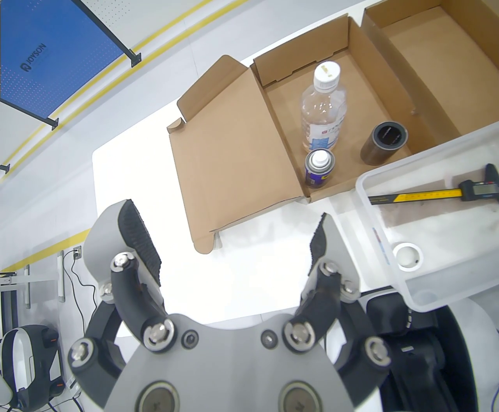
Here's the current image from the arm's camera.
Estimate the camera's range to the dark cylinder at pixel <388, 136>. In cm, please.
about 29.7 cm
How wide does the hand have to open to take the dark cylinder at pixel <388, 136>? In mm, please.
about 49 mm
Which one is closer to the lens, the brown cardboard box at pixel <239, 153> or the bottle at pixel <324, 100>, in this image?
the bottle
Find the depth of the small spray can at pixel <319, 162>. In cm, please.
about 27.7 cm
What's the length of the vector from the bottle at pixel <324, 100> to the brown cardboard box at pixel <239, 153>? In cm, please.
about 18.9 cm
